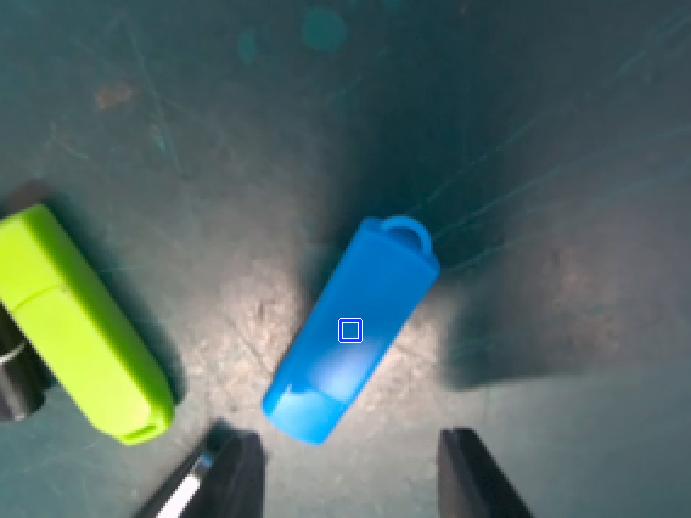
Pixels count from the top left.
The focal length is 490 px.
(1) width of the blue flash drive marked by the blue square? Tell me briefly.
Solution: It measures about 17 mm.
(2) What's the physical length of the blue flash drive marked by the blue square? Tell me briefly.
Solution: I'd put the blue flash drive marked by the blue square at 54 mm.
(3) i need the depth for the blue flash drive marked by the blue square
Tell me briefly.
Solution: Roughly 100 mm from the viewpoint.
